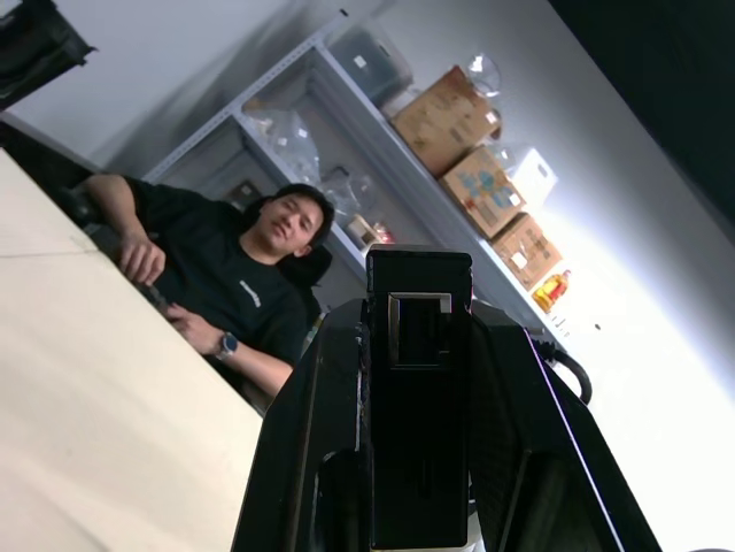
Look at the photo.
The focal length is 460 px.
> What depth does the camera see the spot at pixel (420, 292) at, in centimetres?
9.2
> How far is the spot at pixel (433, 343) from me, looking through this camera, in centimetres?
9.1
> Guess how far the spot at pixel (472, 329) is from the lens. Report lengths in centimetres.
8.9
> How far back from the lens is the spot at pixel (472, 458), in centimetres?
8.7
